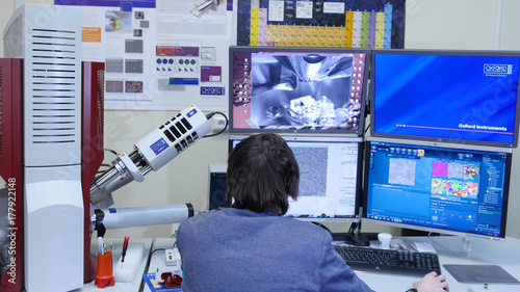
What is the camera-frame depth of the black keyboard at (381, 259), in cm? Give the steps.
Edges: (341, 256), (440, 266)
Actual size across the line of sight ≈ 34.4 cm
Apparent size = sqrt((440 - 341)^2 + (266 - 256)^2) = 100 px
Focal length ≈ 520 px
Depth = focal length * actual size / apparent size = 520 * 34.4 / 100 = 178.9 cm
